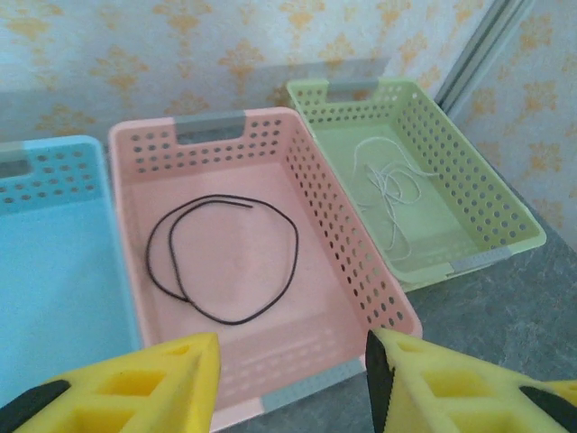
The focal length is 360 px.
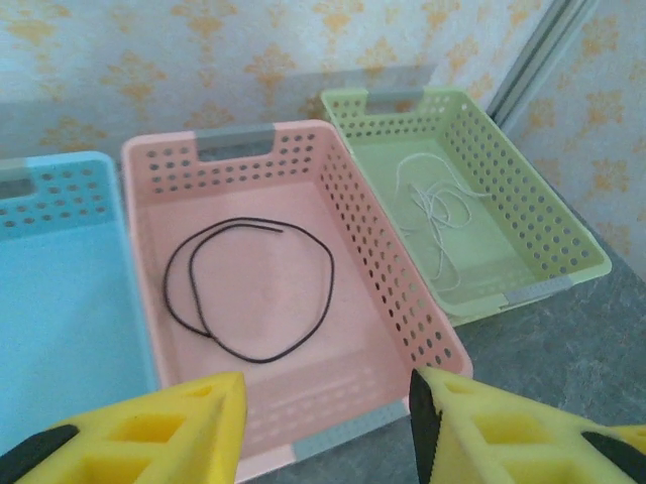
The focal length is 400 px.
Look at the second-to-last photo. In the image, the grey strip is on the right.
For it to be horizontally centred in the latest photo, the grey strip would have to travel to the left.
